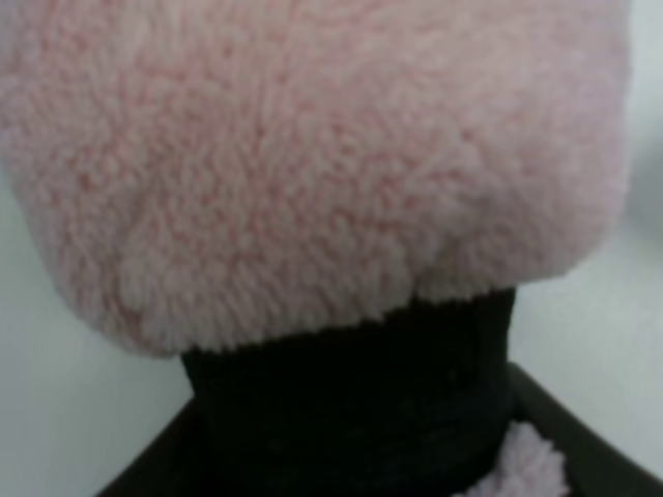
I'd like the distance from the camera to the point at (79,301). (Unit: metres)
0.076 metres
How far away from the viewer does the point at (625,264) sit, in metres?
0.124 metres
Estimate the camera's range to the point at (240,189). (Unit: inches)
2.6 inches
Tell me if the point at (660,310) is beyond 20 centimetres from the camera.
no
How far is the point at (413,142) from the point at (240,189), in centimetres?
1.8 centimetres
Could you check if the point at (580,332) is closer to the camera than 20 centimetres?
yes
